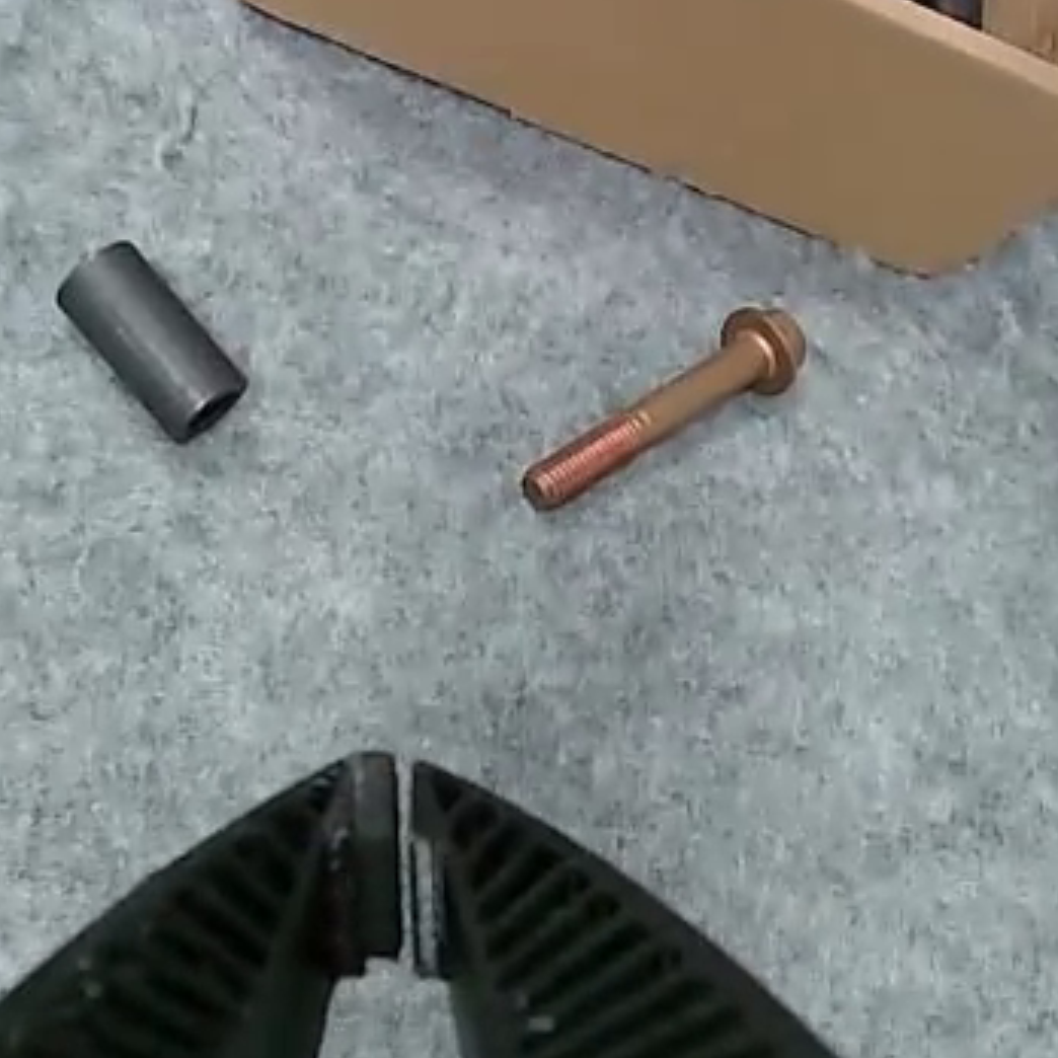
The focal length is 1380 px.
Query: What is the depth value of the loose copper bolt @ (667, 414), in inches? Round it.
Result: 11in
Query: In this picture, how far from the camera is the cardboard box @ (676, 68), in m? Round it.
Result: 0.28m
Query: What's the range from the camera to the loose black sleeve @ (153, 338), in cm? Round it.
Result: 24cm
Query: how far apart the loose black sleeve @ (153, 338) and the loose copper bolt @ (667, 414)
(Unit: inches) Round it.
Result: 4in
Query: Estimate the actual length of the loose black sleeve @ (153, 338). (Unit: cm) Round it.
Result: 4cm
